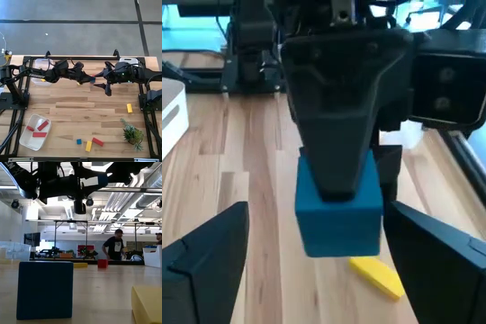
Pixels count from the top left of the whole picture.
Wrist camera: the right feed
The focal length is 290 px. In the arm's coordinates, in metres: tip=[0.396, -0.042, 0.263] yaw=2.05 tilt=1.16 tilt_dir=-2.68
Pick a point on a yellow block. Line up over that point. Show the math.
Yellow block: at (376, 278)
Where the gripper would land: (320, 211)
Gap right in the picture ≈ 0.104 m
Gap up in the picture ≈ 0.091 m (measured parallel to the ground, though from here the point appears below the landing spot)
Picture right, in the arm's axes = (cos(yaw), sin(yaw)) = (cos(2.05), sin(2.05)) = (-0.461, 0.887)
Picture up, in the arm's axes = (-sin(yaw), cos(yaw)) = (-0.887, -0.461)
Move = gap right × picture right + gap up × picture up = 0.104 × (-0.461, 0.887) + 0.091 × (-0.887, -0.461) = (-0.129, 0.050) m
Goal = tip + move = (0.396, -0.042) + (-0.129, 0.050) = (0.267, 0.008) m
Length of the move = √((-0.129)² + 0.050²) = 0.138 m
Lined up already (within 0.02 m)? 0.138 ≥ 0.02, so no
